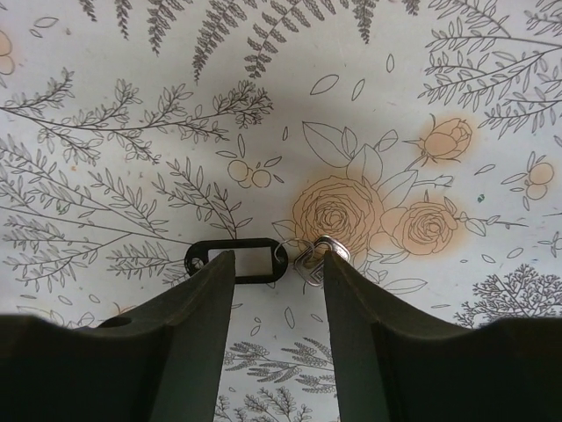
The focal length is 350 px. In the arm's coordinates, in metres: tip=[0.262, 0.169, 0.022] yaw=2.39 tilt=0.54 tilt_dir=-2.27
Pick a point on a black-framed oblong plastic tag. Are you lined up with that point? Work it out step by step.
Black-framed oblong plastic tag: pixel (198, 254)
Where the gripper would land: (279, 247)
Offset right in the image ≈ -0.038 m
Offset up in the image ≈ -0.004 m
Image right, in the arm's axes = (cos(yaw), sin(yaw)) = (cos(2.39), sin(2.39)) = (-0.731, 0.683)
Image up, in the arm's axes = (-sin(yaw), cos(yaw)) = (-0.683, -0.731)
Move = offset right × image right + offset up × image up = -0.038 × (-0.731, 0.683) + (-0.004) × (-0.683, -0.731) = (0.031, -0.023) m
New position = tip + move = (0.262, 0.169) + (0.031, -0.023) = (0.293, 0.146) m
Length of the move = √(0.031² + (-0.023)²) = 0.039 m
Lined up (within 0.02 m)? 0.039 ≥ 0.02, so no
